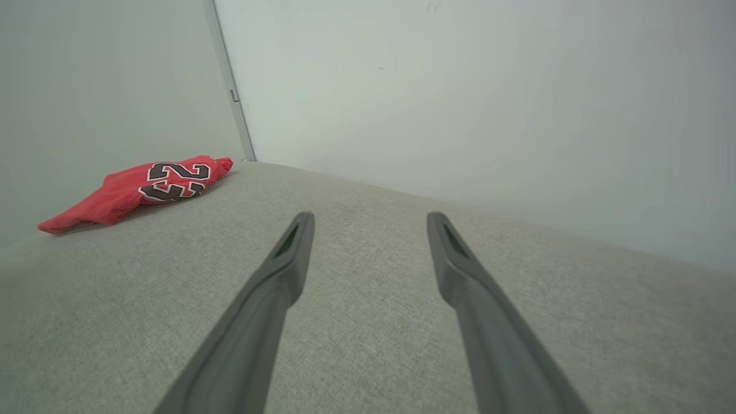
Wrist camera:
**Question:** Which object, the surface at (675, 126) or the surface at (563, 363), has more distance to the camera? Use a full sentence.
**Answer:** In terms of distance to the camera, between the surface at (675, 126) and the surface at (563, 363) the larger belongs to the surface at (675, 126).

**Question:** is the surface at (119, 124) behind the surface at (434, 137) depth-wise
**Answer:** yes

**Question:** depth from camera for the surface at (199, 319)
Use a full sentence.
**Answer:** Looking through the camera, the surface at (199, 319) is about 20.9 centimetres away.

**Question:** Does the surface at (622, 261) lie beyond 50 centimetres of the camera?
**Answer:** no

